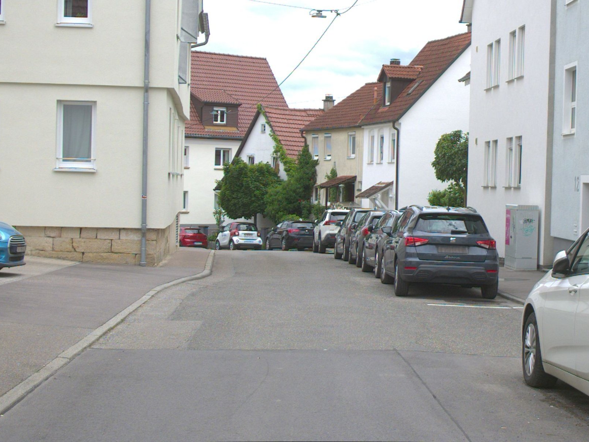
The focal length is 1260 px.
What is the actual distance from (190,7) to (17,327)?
1605 centimetres

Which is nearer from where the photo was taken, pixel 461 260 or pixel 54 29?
pixel 461 260

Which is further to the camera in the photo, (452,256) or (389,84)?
(389,84)

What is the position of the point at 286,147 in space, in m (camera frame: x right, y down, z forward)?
(-0.47, -4.26, 73.55)

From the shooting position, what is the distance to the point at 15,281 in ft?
66.4

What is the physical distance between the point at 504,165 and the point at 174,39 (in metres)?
12.2

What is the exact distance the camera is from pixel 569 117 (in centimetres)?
2749

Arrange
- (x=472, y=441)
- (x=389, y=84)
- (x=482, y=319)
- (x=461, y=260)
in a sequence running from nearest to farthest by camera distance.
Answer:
(x=472, y=441) < (x=482, y=319) < (x=461, y=260) < (x=389, y=84)

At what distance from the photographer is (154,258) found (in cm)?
2686

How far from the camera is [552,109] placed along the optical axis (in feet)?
96.2

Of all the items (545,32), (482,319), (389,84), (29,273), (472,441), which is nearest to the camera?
(472,441)

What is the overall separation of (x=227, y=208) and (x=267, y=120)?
582cm

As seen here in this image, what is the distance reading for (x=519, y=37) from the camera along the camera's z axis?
33315 millimetres

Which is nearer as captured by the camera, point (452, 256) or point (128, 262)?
point (452, 256)

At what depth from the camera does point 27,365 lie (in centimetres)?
1106

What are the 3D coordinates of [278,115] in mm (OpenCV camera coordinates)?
(-909, -6134, 73955)

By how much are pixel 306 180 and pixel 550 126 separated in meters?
39.6

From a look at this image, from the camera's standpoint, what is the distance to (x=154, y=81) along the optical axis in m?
26.7

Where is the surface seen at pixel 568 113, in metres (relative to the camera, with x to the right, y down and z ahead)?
(6.00, -2.33, 27.53)

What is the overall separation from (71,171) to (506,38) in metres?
14.3

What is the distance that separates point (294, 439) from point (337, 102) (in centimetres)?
6940

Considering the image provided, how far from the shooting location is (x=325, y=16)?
125ft

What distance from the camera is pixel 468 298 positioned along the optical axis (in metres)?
21.4
